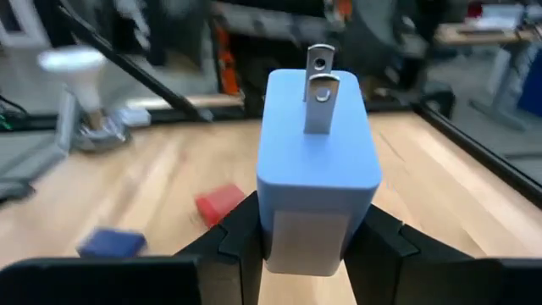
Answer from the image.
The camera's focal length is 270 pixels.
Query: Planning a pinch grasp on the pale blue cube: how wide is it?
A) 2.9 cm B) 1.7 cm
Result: A)
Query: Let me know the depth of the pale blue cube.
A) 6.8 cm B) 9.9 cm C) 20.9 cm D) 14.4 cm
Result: A)
